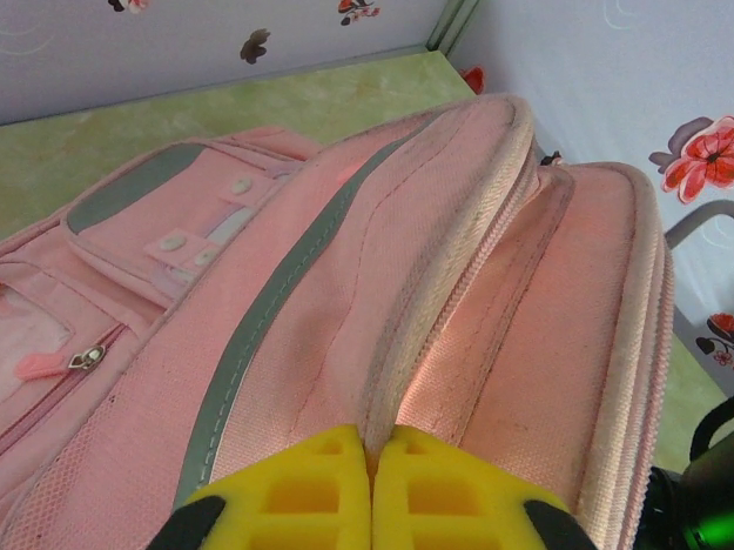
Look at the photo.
Can you estimate how far point [556, 455] is from point [466, 367] in meters? Digits only.
Answer:
0.027
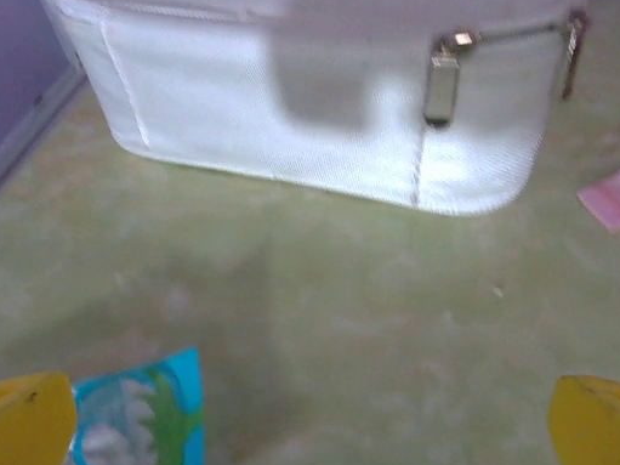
Can you estimate how far point [491, 267] is from point [357, 157] in meters? Digits only.
Answer:
0.077
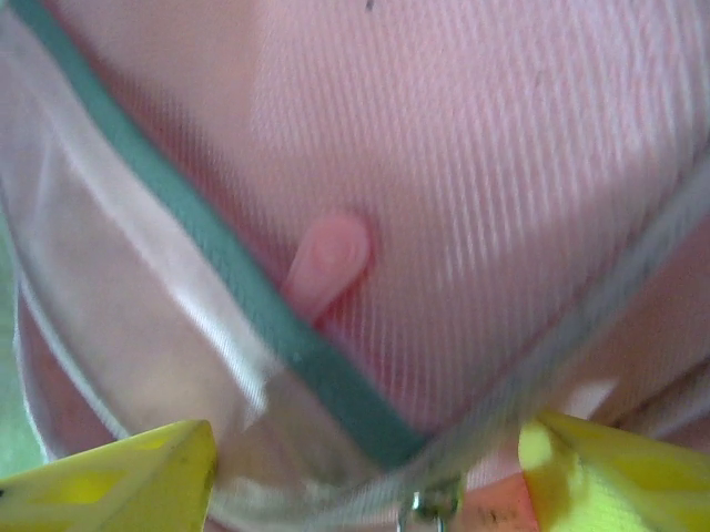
Can you estimate how far point [325, 272] is from point [145, 365] in meters? Digits only.
Answer:
0.055
